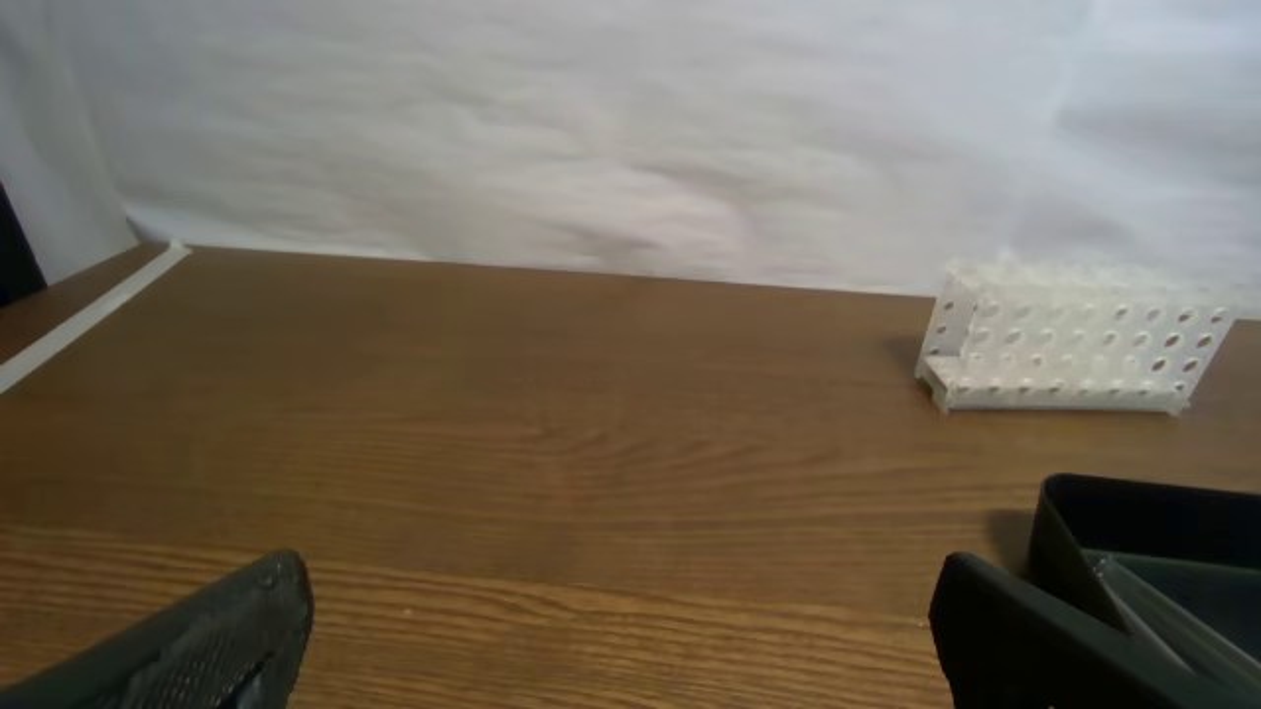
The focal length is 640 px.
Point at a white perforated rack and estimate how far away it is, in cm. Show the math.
Location: (1053, 335)
Opposite edges: (1074, 407), (1077, 267)
Span in the image = sqrt((1077 - 1074)^2 + (407 - 267)^2) = 140 px
Real span: about 9.7 cm
Distance = focal length * real span / span in the image = 640 * 9.7 / 140 = 44.3 cm
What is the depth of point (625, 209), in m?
0.61
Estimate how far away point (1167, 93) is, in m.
0.52
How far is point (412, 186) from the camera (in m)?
0.62
